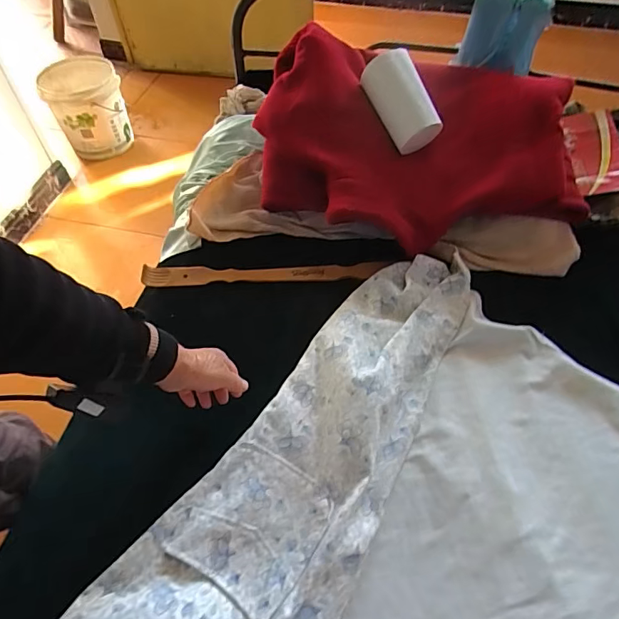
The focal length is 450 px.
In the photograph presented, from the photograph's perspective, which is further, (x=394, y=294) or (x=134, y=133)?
(x=134, y=133)

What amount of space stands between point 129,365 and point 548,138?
2.265ft

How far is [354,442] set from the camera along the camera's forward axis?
551 mm

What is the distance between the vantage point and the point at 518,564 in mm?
507

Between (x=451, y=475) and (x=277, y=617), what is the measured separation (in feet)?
0.843

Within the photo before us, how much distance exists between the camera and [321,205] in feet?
2.527

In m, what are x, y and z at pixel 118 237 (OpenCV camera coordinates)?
(-0.611, -0.230, 1.444)

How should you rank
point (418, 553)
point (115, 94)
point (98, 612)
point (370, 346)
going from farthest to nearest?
point (115, 94) > point (370, 346) > point (418, 553) > point (98, 612)

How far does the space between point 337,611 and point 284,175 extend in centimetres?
61.4

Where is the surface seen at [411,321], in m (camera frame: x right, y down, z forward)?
(0.152, 0.019, 0.673)

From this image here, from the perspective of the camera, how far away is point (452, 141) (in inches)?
29.59

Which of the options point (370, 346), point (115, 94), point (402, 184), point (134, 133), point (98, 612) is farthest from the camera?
point (134, 133)

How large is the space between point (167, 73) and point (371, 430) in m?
1.883

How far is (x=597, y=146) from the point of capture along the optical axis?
32.59 inches

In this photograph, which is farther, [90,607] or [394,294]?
[394,294]

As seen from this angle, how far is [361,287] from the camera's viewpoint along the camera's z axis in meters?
0.734

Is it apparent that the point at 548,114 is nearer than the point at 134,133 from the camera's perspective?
Yes

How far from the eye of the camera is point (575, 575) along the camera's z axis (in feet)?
1.648

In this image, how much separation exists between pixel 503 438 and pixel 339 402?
22.0cm

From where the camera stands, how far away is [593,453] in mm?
577

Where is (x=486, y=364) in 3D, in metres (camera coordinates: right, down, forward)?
(0.256, 0.080, 0.652)

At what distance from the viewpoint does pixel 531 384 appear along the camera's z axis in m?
0.635

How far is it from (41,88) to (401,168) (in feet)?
4.311
